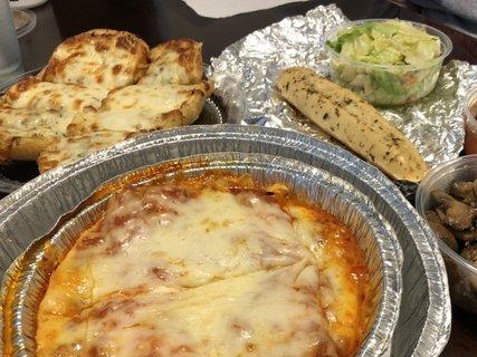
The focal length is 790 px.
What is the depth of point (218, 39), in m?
0.757
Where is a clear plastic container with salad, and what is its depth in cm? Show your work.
Location: (388, 59)
Opposite edges: (330, 57), (442, 60)
Apparent size = sqrt((442 - 330)**2 + (60 - 57)**2) = 112 px
Actual size ~ 9.1 cm
Depth = focal length * actual size / apparent size = 790 * 9.1 / 112 = 64.2 cm
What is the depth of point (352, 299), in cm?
41.9
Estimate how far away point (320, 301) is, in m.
0.408
